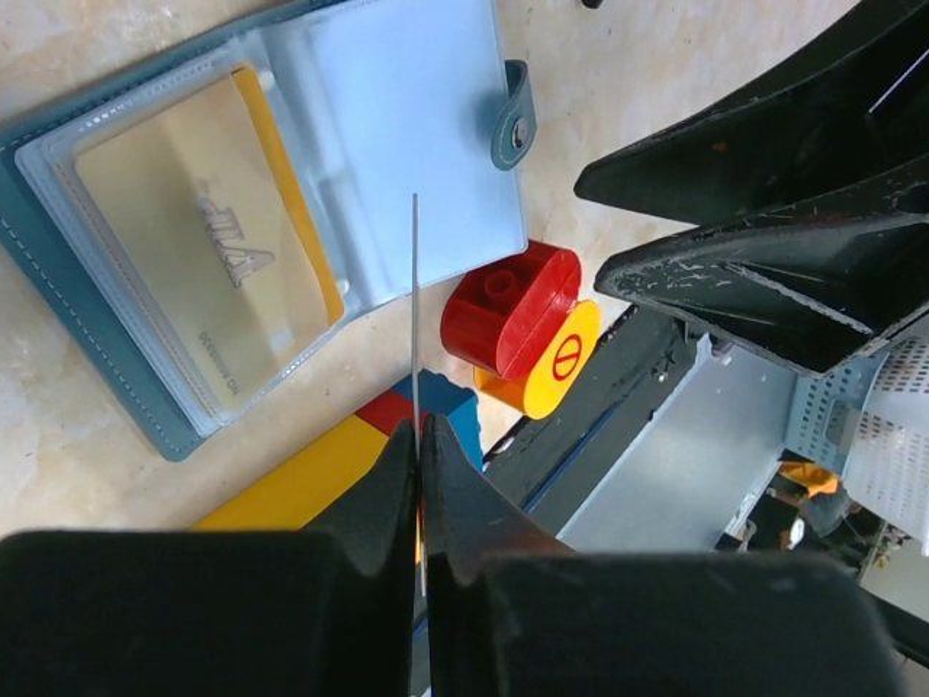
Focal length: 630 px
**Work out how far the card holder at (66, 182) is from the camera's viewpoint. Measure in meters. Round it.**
0.14m

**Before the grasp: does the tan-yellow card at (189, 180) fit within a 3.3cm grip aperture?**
no

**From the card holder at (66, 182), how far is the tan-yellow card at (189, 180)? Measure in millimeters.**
30mm

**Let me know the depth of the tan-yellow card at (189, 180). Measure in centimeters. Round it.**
16cm

